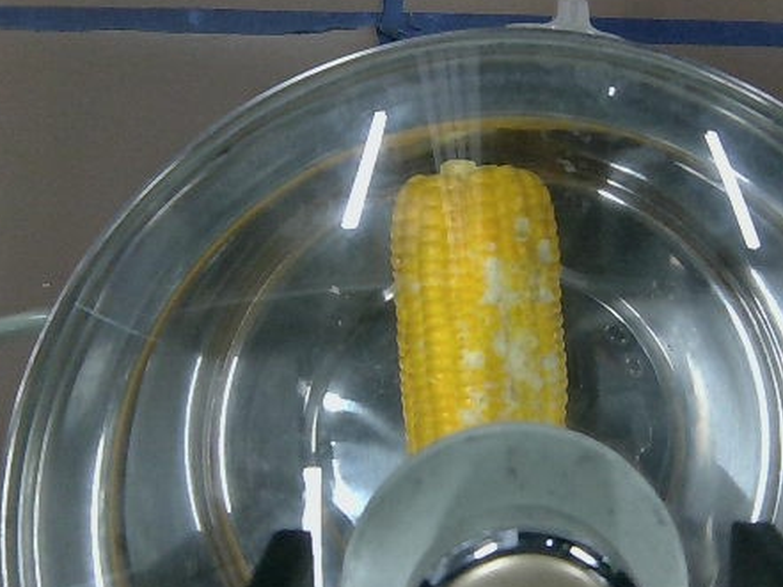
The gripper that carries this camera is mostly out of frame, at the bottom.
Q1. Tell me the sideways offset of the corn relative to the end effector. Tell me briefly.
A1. 0.7 centimeters left.

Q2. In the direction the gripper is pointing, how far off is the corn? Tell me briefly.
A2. About 8.0 centimeters.

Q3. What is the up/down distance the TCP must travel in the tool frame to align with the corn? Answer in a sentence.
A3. Move 5.2 centimeters up.

